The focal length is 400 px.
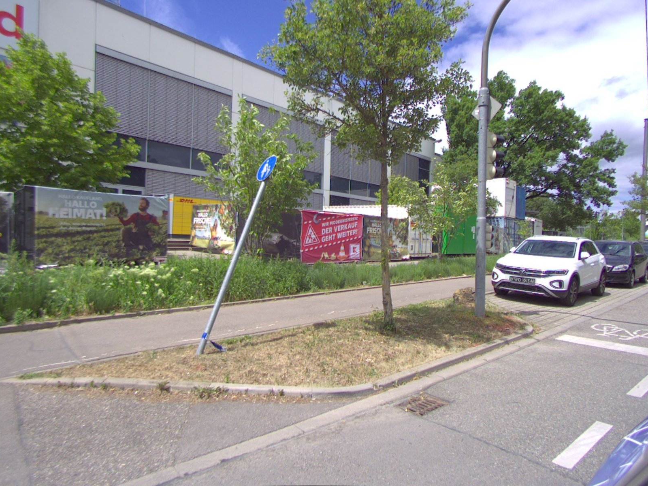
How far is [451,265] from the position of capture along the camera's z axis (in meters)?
13.8

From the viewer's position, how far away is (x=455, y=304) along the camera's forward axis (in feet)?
26.6

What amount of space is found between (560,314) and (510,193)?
2515 cm

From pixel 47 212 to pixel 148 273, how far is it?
16.7ft

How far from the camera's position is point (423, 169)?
39.6m

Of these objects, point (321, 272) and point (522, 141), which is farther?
point (522, 141)

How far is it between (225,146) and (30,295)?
5.01m

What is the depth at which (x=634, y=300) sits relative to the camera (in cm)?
1043

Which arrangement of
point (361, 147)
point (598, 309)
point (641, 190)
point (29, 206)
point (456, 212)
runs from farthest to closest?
point (641, 190) → point (456, 212) → point (29, 206) → point (598, 309) → point (361, 147)

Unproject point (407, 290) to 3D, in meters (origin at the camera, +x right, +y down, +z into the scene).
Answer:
(2.04, 1.11, 9.90)

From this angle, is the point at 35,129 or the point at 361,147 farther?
the point at 35,129

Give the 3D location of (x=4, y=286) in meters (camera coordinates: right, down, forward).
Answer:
(-4.60, 0.60, 5.67)

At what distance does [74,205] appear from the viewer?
10.4 m

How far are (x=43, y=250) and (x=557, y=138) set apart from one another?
40.0 meters

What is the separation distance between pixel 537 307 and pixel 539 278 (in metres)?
0.78

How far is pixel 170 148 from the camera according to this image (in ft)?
67.5

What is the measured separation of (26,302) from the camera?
5.62 m

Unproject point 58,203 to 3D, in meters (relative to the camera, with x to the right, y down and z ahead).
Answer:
(-6.81, -0.97, 10.10)

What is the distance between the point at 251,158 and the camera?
10125 millimetres

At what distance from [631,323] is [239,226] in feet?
26.7

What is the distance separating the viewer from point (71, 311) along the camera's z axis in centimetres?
586

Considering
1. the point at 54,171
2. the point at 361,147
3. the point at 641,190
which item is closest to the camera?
the point at 361,147

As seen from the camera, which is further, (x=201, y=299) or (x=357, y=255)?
(x=357, y=255)
